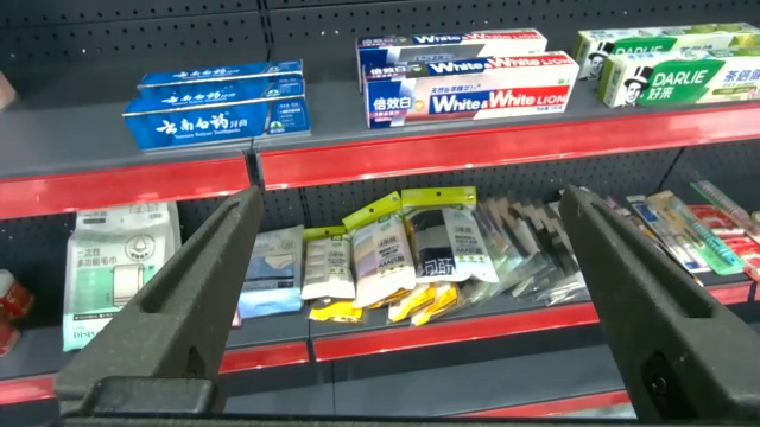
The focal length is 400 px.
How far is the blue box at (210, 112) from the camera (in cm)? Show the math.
Real size ≈ 17.6 cm
Opposite edges: (126, 120), (305, 104)
Apparent size = √((305 − 126)² + (120 − 104)²) = 180 px
Depth = focal length × real size / apparent size = 400 × 17.6 / 180 = 39.1 cm
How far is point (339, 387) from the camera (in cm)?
96.5
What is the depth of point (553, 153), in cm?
42.9
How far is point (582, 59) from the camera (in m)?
0.482
